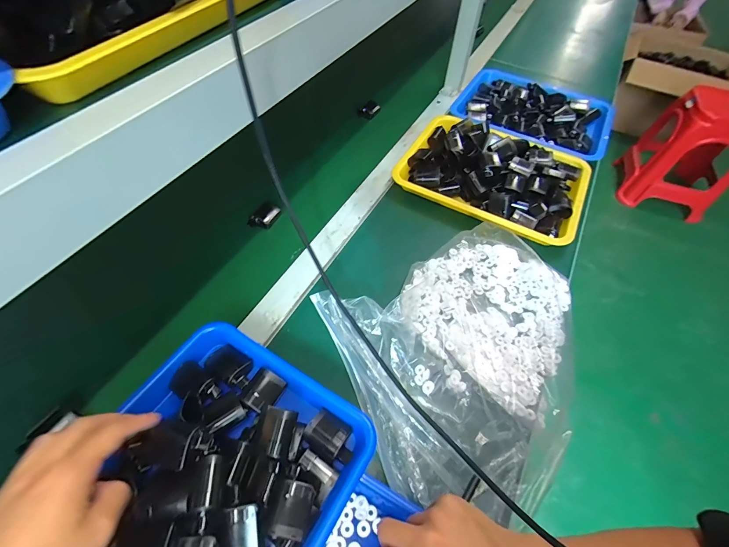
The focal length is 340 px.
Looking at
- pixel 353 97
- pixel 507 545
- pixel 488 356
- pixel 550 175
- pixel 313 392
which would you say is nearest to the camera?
pixel 507 545

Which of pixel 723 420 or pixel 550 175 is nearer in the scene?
pixel 550 175

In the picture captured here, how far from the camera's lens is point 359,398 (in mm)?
428

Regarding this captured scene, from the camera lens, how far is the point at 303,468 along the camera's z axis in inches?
13.31

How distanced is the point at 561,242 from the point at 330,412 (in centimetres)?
45.5

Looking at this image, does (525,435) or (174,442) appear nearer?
(174,442)

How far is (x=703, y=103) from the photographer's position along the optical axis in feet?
5.693

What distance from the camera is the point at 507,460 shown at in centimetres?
39.2

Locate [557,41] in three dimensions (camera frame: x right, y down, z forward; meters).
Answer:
(1.238, -1.488, 2.185)

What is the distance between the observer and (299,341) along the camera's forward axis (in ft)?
1.554

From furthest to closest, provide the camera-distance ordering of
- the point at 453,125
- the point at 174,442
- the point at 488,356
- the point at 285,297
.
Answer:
the point at 453,125
the point at 285,297
the point at 488,356
the point at 174,442

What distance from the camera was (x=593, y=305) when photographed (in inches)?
61.35

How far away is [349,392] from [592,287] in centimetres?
156.3

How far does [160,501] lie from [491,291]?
0.472 metres

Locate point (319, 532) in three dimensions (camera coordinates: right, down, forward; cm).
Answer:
(-4.2, 24.1, 31.7)

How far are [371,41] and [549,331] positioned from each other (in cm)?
67.0

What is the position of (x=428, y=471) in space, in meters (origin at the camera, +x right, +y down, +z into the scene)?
(0.071, 0.221, 0.381)

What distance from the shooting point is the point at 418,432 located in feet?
1.286

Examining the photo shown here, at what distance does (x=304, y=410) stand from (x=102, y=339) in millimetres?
450

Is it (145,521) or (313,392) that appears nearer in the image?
(145,521)

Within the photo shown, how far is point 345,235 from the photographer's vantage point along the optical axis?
0.583 metres

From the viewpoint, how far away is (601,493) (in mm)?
1071

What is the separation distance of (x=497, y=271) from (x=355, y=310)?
261 mm
